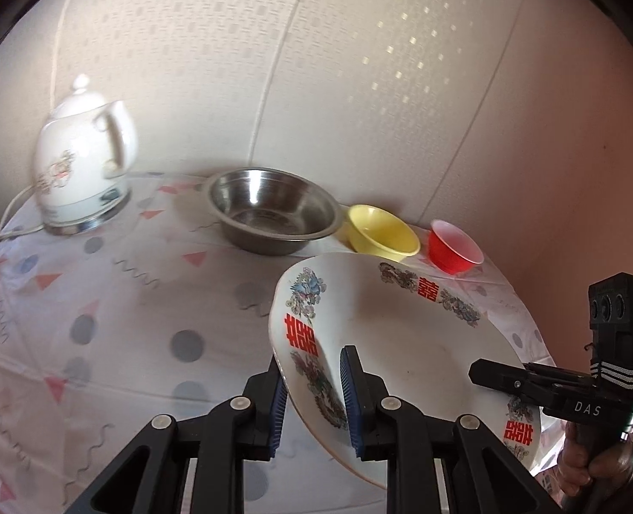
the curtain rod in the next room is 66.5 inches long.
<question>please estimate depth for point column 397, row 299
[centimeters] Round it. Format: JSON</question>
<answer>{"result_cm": 19}</answer>
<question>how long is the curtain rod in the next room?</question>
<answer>66.5 inches</answer>
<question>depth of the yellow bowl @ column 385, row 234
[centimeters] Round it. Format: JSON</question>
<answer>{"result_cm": 41}</answer>
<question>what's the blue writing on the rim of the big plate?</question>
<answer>the writing on the rim is red, not blue.</answer>
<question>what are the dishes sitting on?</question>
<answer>they're on a table covered with a pale cloth printed with dots, triangles and squiggles.</answer>
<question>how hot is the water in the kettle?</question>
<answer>i can't tell from a photo whether there's any water in it or how hot it would be.</answer>
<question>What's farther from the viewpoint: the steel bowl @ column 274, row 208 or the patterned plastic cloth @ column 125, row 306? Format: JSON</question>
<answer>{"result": "steel bowl"}</answer>
